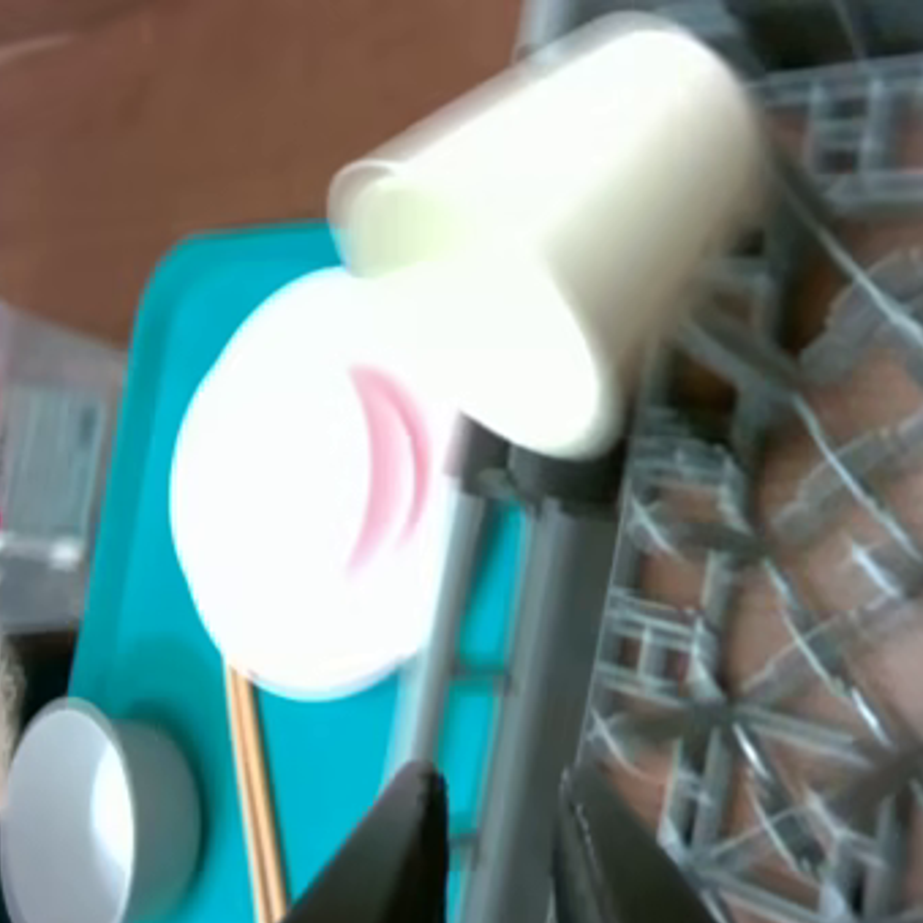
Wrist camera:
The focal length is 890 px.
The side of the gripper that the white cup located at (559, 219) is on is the right.
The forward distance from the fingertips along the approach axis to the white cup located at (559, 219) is 11.1 cm.
